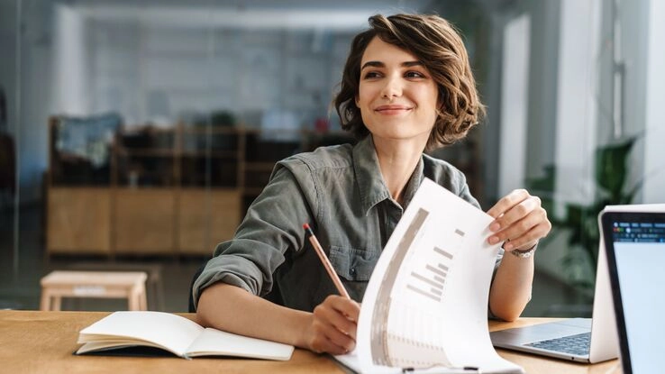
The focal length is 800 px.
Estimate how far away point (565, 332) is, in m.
1.257
